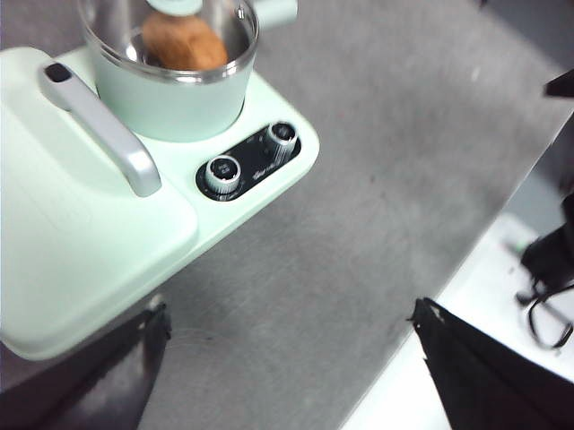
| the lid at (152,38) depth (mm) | 390 |
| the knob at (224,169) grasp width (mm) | 33 |
